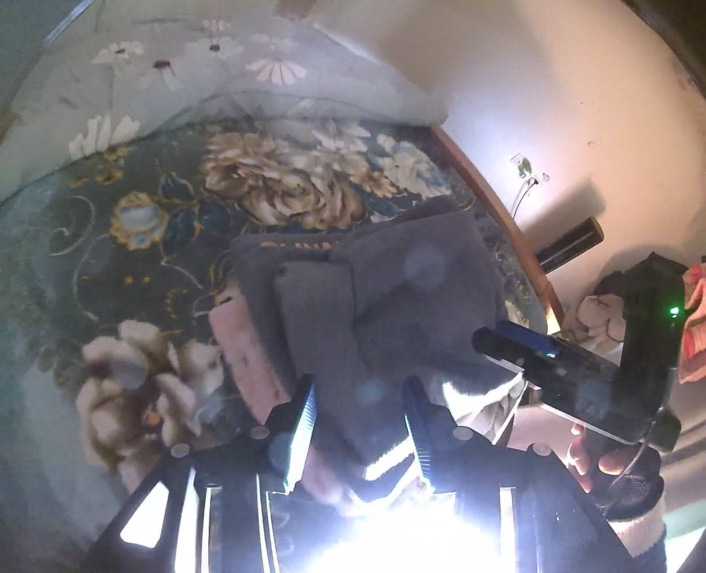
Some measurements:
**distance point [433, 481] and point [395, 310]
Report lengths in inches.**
Roughly 4.3in

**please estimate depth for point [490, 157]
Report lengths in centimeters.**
Roughly 136.1cm

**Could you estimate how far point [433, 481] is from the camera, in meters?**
Roughly 0.065m

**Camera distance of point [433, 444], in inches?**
Roughly 2.9in

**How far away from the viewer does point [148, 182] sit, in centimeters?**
Roughly 22.7cm

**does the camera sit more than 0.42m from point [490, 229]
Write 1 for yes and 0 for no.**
1

